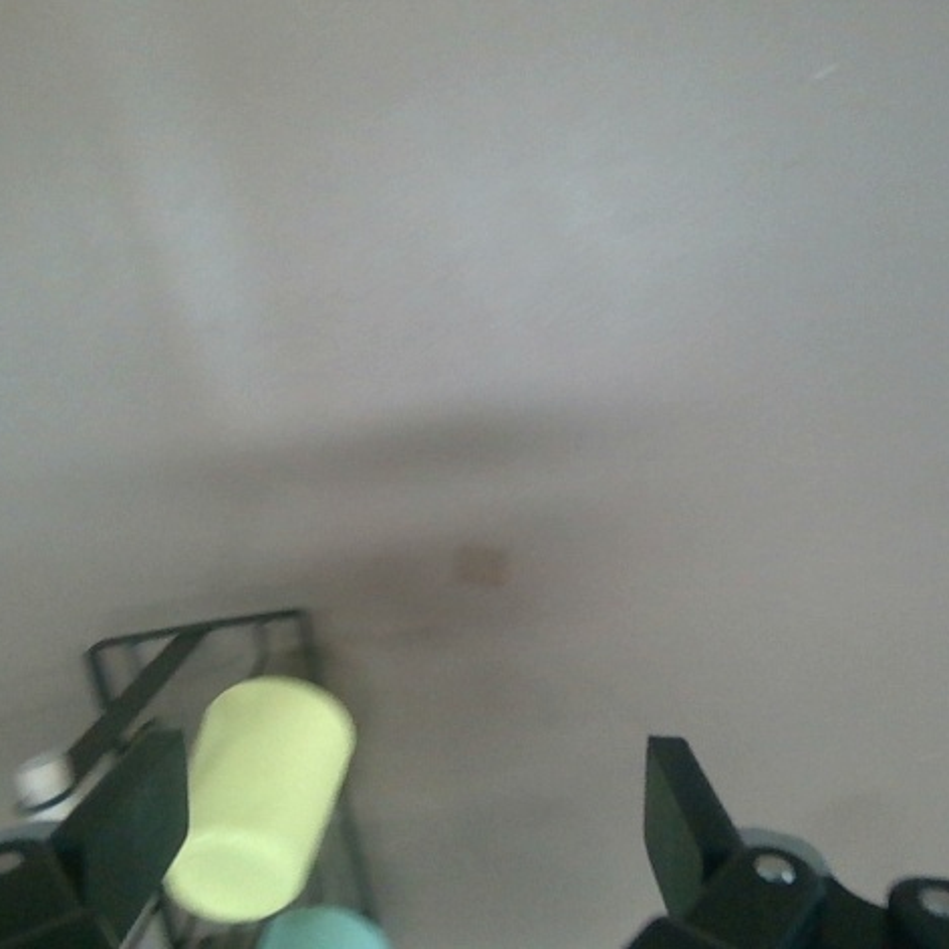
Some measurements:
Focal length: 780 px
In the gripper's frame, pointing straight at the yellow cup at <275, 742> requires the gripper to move down.
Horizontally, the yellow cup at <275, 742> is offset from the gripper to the left.
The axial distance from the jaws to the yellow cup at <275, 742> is 140 mm.
